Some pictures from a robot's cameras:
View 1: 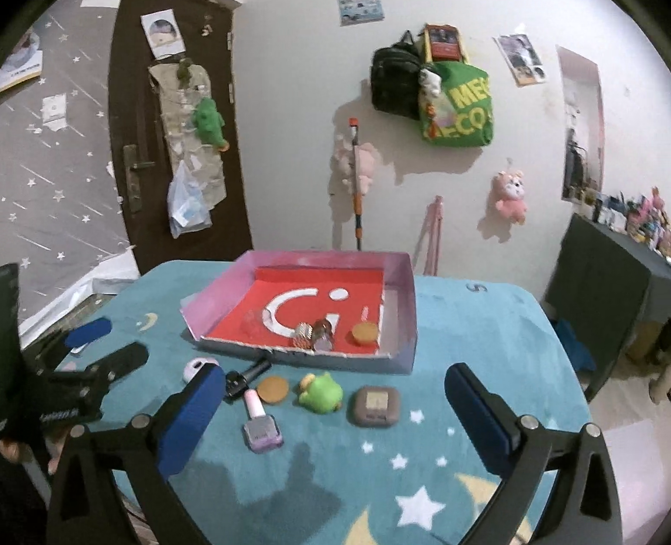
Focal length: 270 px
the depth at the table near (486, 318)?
Around 38 cm.

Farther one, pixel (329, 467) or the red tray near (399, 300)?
The red tray near (399, 300) lies farther out.

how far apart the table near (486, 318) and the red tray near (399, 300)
They're about 15 cm apart.

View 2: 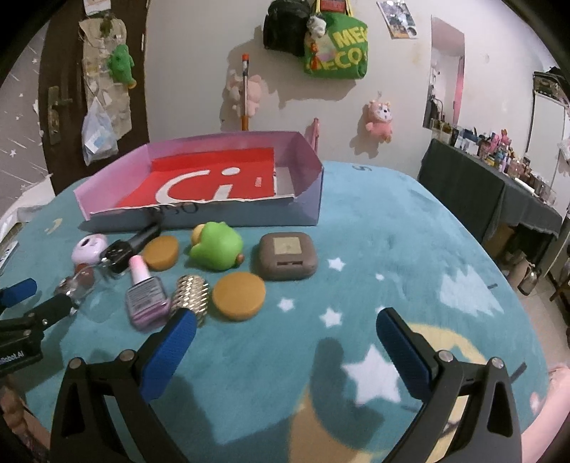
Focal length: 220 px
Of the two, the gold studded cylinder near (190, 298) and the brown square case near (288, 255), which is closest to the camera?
It looks like the gold studded cylinder is nearer.

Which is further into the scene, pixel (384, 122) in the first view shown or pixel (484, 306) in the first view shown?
The more distant is pixel (384, 122) in the first view shown.

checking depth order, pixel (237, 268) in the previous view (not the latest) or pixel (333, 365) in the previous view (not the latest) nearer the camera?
Closer: pixel (333, 365) in the previous view (not the latest)

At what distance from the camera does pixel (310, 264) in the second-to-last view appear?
The depth is 50 cm.

